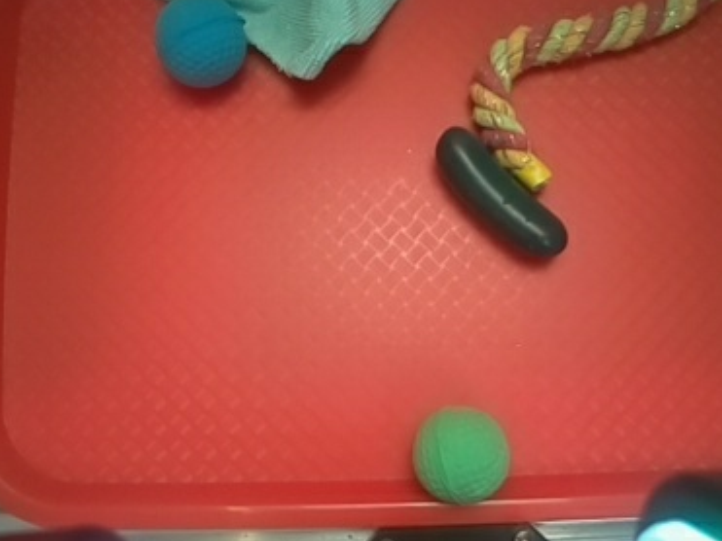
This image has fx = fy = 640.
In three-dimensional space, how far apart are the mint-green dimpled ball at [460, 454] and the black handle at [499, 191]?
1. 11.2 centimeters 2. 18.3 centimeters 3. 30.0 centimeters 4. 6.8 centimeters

1

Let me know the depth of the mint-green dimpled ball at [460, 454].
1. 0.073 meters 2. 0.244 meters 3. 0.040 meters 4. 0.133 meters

2

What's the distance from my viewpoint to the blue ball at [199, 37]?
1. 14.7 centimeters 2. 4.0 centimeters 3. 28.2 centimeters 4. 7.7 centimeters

3

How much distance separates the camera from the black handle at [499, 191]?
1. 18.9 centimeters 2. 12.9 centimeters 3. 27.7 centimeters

3

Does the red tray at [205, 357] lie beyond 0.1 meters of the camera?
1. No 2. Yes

2

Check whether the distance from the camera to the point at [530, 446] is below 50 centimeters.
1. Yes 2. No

1

